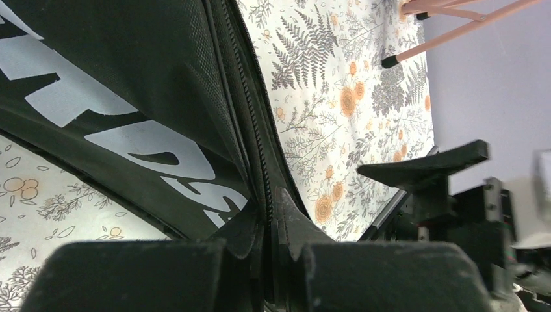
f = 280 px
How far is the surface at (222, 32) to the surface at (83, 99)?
15.6 centimetres

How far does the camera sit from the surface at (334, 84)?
41.6 centimetres

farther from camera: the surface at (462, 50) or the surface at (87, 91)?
The surface at (462, 50)

